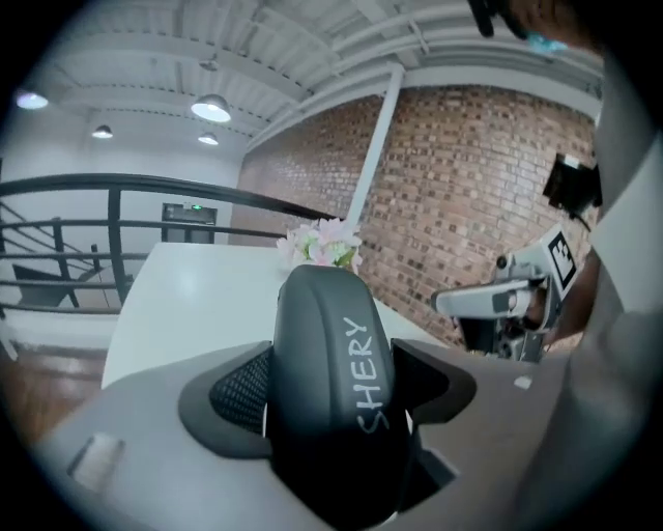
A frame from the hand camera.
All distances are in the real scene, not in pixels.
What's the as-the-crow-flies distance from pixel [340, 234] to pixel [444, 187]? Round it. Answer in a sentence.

A straight line from pixel [340, 234] to pixel [444, 187] would be 0.95 meters long.

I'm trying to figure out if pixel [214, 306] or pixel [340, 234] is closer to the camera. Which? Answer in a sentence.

Comparing pixel [214, 306] and pixel [340, 234], the smaller distance from the camera belongs to pixel [214, 306].

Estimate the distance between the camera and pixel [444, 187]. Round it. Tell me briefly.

Looking through the camera, pixel [444, 187] is about 0.81 meters away.

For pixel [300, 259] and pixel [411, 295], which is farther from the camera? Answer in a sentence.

Ranking pixel [300, 259] and pixel [411, 295] by depth, the farther comes out as pixel [411, 295].

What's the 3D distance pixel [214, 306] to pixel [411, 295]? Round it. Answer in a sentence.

Pixel [411, 295] lies at a distance from pixel [214, 306] of about 1.07 meters.

